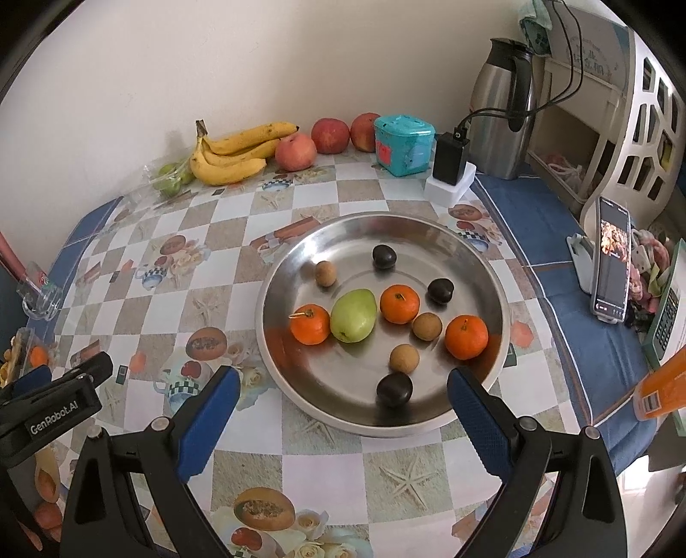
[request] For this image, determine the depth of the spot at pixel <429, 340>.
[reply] 9.0 in
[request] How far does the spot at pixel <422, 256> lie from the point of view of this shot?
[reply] 11.4 in
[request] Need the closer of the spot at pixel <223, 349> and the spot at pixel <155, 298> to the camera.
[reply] The spot at pixel <223, 349>
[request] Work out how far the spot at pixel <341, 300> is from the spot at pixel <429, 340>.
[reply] 3.5 in
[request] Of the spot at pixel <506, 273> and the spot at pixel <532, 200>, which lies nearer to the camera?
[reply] The spot at pixel <506, 273>
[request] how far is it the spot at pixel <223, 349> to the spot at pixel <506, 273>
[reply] 13.1 in
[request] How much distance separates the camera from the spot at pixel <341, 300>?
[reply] 9.2 in
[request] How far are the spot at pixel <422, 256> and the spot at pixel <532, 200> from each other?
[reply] 11.1 in
